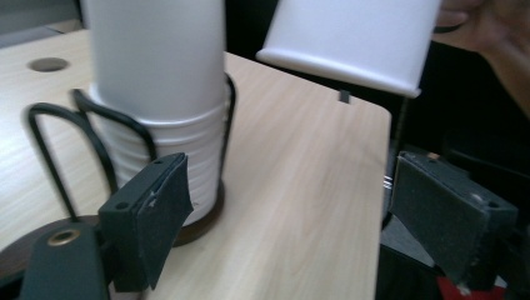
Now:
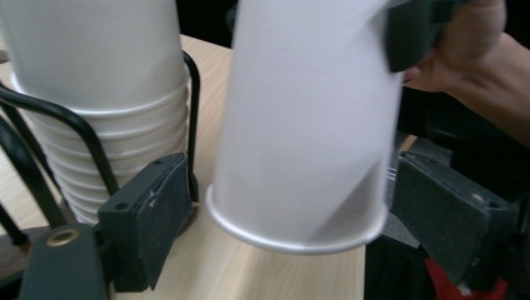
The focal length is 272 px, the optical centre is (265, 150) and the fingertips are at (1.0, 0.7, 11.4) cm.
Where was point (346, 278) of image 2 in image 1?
[358, 284]
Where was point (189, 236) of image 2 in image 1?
[216, 234]
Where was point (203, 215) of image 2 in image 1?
[229, 216]
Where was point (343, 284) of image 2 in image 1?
[354, 290]
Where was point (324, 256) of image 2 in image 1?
[338, 263]
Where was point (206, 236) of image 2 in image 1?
[231, 235]
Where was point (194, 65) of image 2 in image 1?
[232, 85]
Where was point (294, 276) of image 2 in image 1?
[309, 278]
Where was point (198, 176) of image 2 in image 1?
[228, 182]
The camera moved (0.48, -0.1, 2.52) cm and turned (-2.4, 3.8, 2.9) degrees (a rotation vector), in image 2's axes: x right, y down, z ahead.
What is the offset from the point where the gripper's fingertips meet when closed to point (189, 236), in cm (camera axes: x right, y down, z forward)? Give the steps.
Match in image 1: (216, 234)
Lens distortion: small, but there's too little parallax to triangulate reliably
Depth ≈ 22.3 cm
Right of the camera ≈ -6.3 cm
Down from the camera ≈ 7.2 cm
From the fingertips = (right, down, depth) - fingertips = (-6.3, 7.2, 22.3) - (1.0, 0.7, 11.4) = (-7.3, 6.5, 10.9) cm
Between the fingers? no
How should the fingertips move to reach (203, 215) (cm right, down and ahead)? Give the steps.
Match in image 1: (229, 216)
Lens distortion: small, but there's too little parallax to triangulate reliably
Depth ≈ 24.0 cm
Right of the camera = (x - centre x) · depth / focal length = (203 - 265) · 24.0 / 272 = -5.5 cm
Down from the camera = (y - centre y) · depth / focal length = (215 - 150) · 24.0 / 272 = 5.7 cm
From the fingertips = (right, down, depth) - fingertips = (-5.5, 5.7, 24.0) - (1.0, 0.7, 11.4) = (-6.5, 5.0, 12.6) cm
Between the fingers? no
